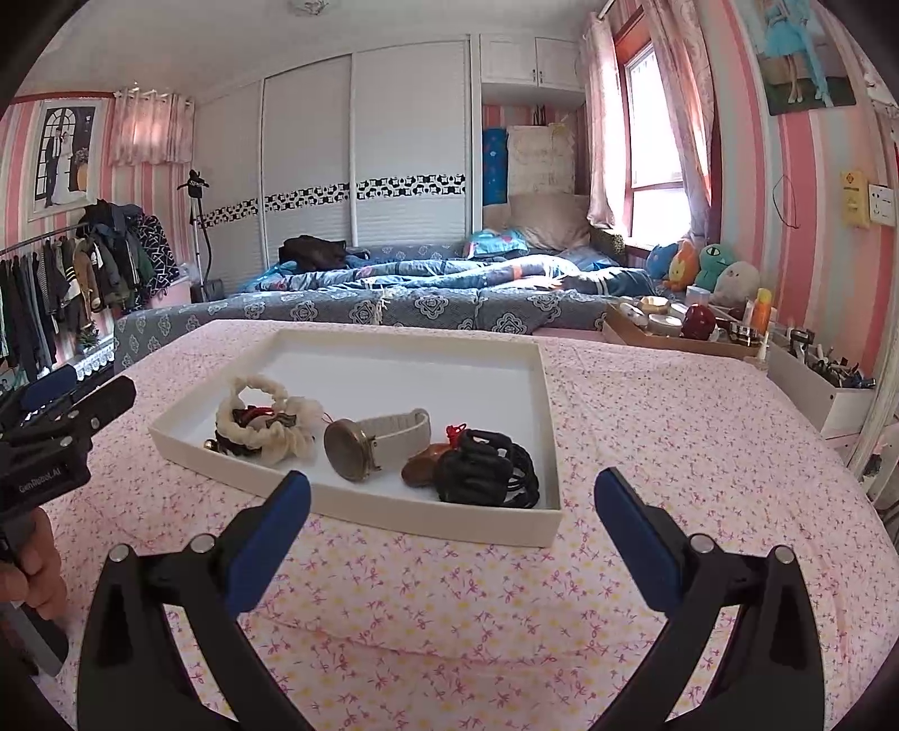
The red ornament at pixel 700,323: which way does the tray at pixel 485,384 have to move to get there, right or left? Right
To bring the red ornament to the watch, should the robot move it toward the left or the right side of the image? Left
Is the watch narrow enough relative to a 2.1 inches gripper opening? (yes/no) Yes
